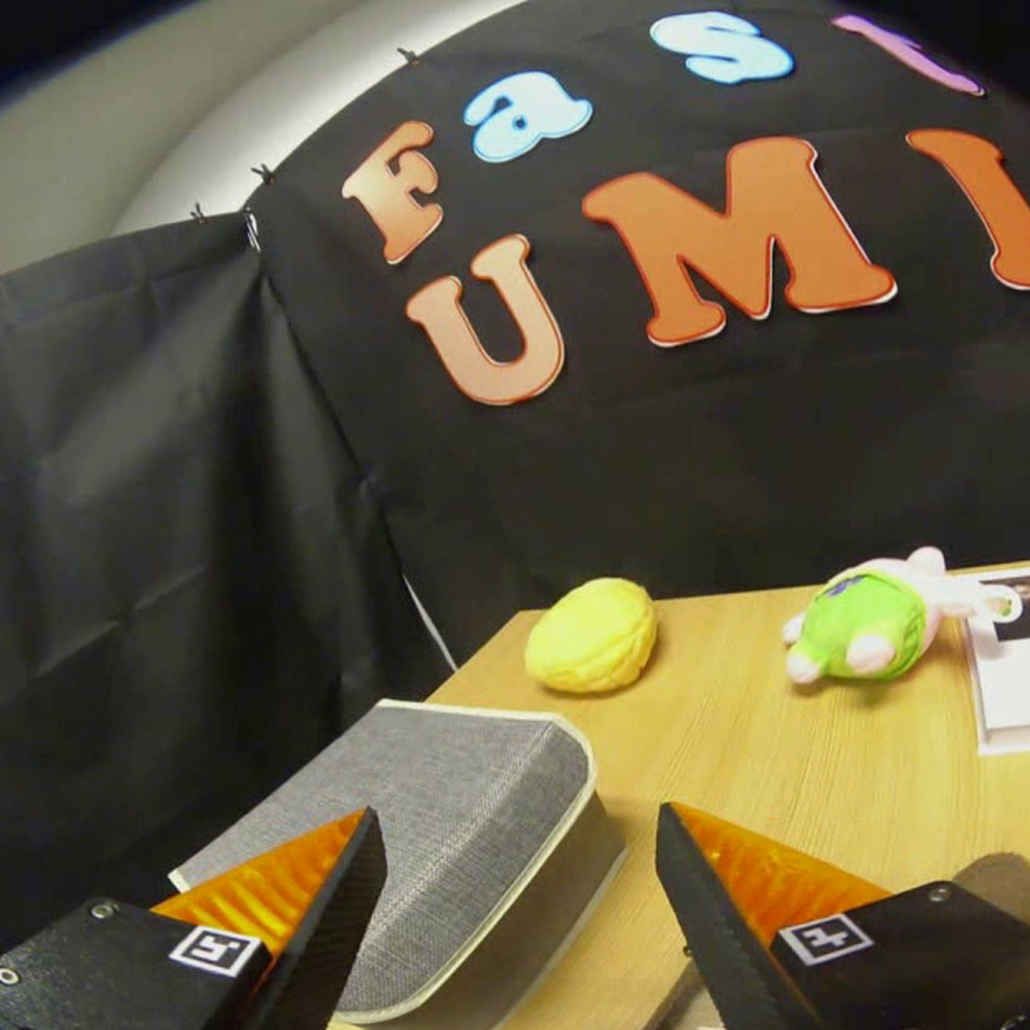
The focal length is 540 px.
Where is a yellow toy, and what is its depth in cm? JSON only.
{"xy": [594, 637], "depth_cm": 60.6}
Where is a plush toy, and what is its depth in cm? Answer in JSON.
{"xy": [858, 637], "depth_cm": 39.9}
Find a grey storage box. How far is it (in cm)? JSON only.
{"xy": [476, 777], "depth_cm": 29.2}
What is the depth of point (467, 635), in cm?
125.9
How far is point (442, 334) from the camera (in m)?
0.88
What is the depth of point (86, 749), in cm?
72.5
